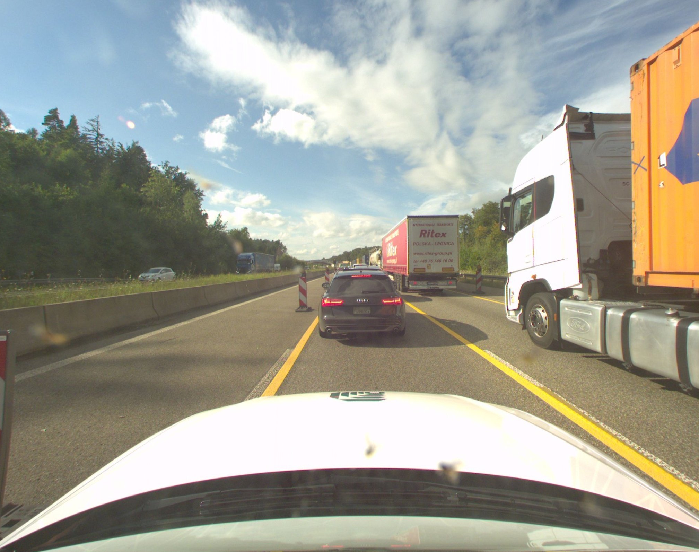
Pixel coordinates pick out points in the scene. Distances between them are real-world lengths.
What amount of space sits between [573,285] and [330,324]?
4.11 metres

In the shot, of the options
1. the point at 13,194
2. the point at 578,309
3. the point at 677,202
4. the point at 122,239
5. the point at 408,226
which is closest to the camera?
the point at 677,202

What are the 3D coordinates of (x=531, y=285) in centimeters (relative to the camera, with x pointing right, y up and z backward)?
(358, -18, -658)

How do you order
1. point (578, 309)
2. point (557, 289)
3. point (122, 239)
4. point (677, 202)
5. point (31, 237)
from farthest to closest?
point (122, 239)
point (31, 237)
point (557, 289)
point (578, 309)
point (677, 202)

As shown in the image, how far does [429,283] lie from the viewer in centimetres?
1674

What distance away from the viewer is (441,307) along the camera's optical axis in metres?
12.0

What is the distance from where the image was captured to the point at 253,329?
27.8ft

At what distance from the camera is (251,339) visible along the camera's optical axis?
23.7 feet

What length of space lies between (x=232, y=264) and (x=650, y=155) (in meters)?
78.9

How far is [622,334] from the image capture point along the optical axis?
413cm

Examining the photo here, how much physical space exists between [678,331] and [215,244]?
7728cm

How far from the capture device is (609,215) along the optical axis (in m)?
5.25

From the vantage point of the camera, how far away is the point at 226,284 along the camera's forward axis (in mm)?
16203

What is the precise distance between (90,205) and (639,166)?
47.7 m

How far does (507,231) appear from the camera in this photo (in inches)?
270

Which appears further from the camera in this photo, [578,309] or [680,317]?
[578,309]

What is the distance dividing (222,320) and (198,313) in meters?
2.31

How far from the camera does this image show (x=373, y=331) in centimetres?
678

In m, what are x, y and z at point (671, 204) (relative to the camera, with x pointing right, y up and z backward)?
(3.39, 0.74, -3.47)

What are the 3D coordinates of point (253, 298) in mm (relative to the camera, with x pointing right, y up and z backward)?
(-4745, -1087, -16744)

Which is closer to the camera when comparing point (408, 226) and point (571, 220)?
point (571, 220)

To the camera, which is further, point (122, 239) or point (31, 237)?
point (122, 239)

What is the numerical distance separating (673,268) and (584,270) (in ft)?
4.22
